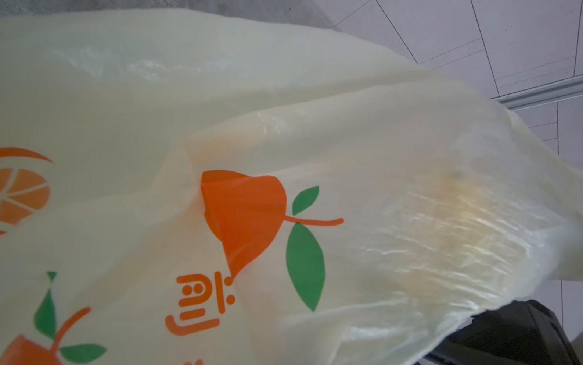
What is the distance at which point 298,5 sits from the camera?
1.423 feet

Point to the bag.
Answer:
[299,125]

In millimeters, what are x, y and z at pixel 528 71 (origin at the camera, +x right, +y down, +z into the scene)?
(558, -242, 582)

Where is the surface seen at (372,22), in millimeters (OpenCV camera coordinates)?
(162, -293, 506)

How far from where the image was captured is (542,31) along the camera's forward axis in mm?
488

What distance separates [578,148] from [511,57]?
28.9 cm

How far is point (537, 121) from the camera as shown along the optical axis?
2.093 feet

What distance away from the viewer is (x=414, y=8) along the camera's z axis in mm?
474

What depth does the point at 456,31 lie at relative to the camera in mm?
507

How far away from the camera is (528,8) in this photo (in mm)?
451

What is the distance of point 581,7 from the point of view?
0.440 metres

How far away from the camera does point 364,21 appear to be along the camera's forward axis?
505mm
